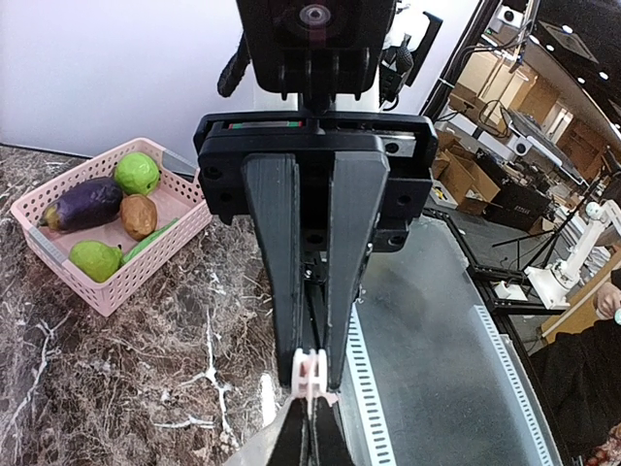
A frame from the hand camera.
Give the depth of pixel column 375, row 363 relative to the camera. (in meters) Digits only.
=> 0.482
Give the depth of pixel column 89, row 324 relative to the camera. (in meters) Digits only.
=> 0.361
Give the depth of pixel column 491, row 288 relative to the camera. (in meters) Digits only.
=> 0.760
